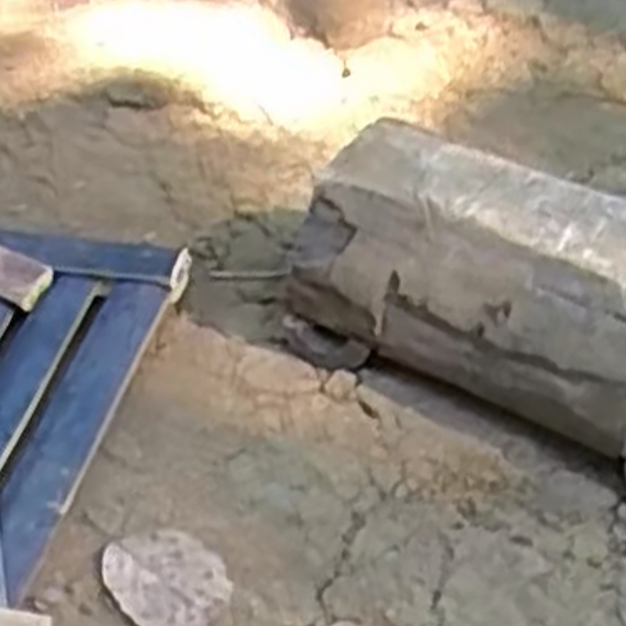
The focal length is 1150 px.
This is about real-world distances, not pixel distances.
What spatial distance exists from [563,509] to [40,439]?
300mm

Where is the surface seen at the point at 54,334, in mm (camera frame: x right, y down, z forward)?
(-162, 14, 726)

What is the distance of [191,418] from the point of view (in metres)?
0.709

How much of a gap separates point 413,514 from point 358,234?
0.540 ft

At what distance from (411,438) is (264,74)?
1.332 feet

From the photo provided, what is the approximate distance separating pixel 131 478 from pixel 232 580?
0.107m

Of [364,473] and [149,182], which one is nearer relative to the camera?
[364,473]

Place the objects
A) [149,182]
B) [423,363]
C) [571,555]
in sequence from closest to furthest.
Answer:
[571,555] → [423,363] → [149,182]

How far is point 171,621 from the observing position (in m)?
0.598

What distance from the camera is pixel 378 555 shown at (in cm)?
62.3

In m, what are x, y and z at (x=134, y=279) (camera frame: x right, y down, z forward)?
(-0.115, -0.021, 0.747)

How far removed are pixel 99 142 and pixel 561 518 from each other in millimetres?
483

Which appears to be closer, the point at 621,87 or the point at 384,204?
the point at 384,204

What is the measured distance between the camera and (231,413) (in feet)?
2.322

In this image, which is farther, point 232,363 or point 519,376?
point 232,363

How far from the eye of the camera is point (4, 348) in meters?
0.733

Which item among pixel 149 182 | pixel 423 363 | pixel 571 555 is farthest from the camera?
pixel 149 182

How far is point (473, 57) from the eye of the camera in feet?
3.205

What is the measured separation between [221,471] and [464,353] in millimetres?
159

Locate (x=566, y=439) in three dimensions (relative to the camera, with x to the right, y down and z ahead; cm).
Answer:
(15.2, 7.6, 68.3)

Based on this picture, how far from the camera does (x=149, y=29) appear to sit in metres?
1.035

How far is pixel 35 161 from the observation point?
911 millimetres

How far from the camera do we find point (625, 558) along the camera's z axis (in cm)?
61.7
